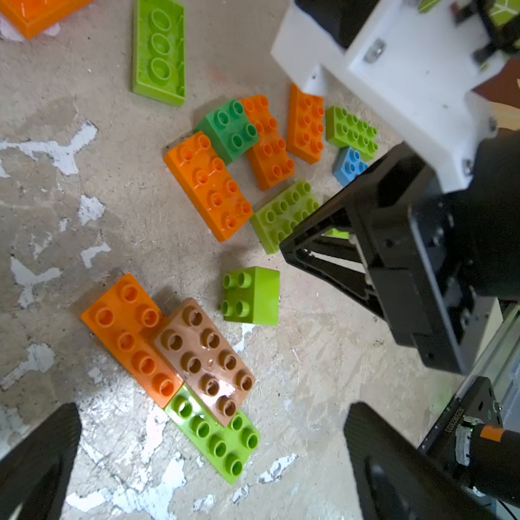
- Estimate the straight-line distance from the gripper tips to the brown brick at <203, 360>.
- From the fingertips, the distance to the brown brick at <203, 360> comes to 66 mm.
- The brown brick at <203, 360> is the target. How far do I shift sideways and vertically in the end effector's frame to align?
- To center the brown brick at <203, 360> on the tool axis, the gripper moves 7 mm left and 33 mm down.
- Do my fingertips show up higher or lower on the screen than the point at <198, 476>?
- In the shot, the fingertips appear higher than the point at <198, 476>.
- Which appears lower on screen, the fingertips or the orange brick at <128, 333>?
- In the shot, the fingertips appear lower than the orange brick at <128, 333>.
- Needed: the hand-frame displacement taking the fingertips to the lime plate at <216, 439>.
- For the jaws to reach the lime plate at <216, 439>, they need to travel 0 mm left, 76 mm down and 43 mm forward.
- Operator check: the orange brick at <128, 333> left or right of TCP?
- Measured against the claw, the orange brick at <128, 333> lies left.
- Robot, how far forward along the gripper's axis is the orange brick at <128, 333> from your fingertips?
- The remaining forward travel before the fingers are even with the orange brick at <128, 333> is 52 mm.
